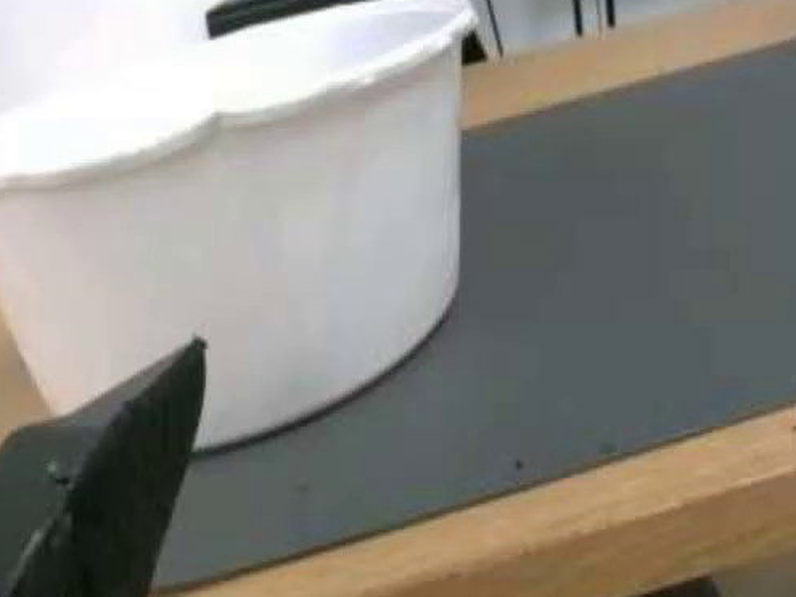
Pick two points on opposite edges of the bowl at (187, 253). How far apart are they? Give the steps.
Actual size ~ 18.3 cm
Edges: (7, 324), (461, 146)
Apparent size = sqrt((461 - 7)**2 + (324 - 146)**2) = 488 px
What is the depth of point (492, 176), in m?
0.487
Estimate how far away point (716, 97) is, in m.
0.524
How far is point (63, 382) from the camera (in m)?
0.295
